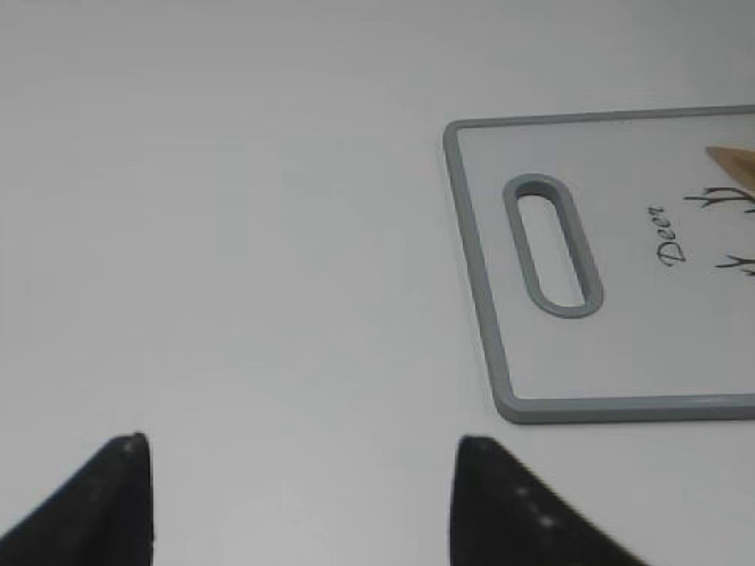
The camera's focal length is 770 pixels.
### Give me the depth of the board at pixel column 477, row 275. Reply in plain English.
Relative to the camera, the board at pixel column 477, row 275 sits at a depth of 43.5 cm.

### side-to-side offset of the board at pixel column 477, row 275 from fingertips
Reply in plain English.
To line the gripper up with the board at pixel column 477, row 275, it needs to move 10.4 cm to the right.

